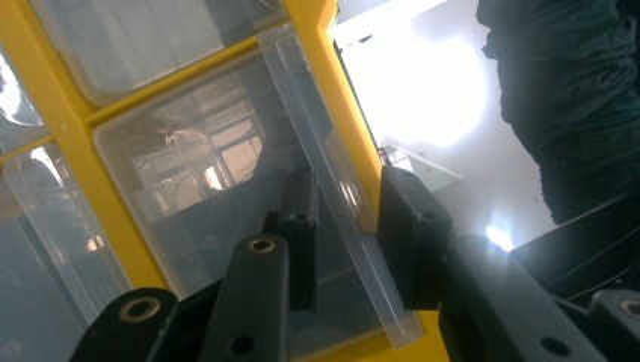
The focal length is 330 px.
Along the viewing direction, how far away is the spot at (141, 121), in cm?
That's 9.8 cm.
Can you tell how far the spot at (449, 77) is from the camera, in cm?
Maybe 181.9 cm.
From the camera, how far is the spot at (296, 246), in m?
Its depth is about 0.077 m.
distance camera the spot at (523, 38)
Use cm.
124.3 cm, roughly.
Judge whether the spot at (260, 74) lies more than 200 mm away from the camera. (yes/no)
No.
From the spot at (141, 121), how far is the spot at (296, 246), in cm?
My estimate is 6.2 cm.
